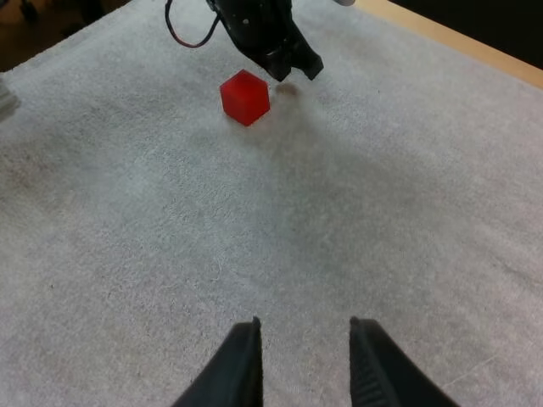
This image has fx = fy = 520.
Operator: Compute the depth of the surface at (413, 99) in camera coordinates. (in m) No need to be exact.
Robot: 0.60 m
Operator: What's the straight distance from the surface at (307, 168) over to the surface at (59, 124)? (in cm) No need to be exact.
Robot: 30 cm
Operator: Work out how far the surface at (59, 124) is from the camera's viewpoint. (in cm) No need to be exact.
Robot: 62 cm
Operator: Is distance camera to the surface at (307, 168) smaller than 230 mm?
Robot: no
